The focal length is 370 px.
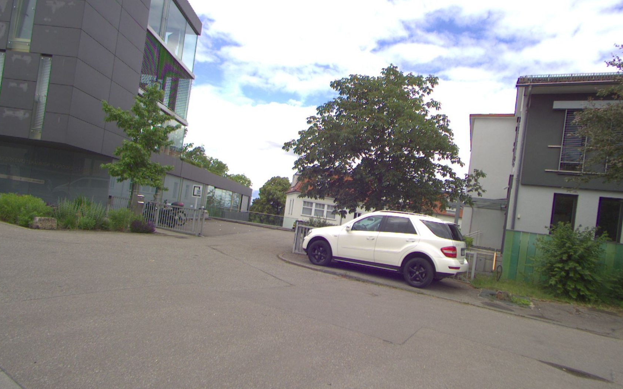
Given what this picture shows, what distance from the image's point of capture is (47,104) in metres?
14.5

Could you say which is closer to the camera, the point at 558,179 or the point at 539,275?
the point at 539,275

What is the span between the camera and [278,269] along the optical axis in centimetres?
937

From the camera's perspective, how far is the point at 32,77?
14.7 m

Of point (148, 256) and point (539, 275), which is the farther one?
point (539, 275)

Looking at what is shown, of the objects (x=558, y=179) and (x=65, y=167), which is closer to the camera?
(x=558, y=179)

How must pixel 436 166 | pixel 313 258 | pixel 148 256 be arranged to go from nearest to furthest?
1. pixel 148 256
2. pixel 313 258
3. pixel 436 166

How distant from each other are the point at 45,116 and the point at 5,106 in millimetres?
1759

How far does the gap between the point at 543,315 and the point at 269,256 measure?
764cm

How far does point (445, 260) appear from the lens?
870 cm

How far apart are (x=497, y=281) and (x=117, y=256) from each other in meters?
10.6

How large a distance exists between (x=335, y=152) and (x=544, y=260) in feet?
24.4

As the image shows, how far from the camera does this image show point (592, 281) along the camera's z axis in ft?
31.9

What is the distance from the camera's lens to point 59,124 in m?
14.4

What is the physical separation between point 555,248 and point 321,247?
6.79 metres

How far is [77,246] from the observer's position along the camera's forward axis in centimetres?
841

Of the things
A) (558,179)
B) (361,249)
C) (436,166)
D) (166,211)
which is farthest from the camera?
(166,211)

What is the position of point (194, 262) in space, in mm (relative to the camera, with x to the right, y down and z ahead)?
(-2738, 1536, 8595)

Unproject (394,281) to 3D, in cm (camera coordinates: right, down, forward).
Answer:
(217, 219, 941)

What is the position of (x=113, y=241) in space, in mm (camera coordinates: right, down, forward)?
(-5383, 1243, 10115)

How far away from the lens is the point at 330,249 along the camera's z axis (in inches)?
407

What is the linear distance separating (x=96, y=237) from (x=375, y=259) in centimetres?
775

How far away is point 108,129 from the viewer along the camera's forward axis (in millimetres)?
16892
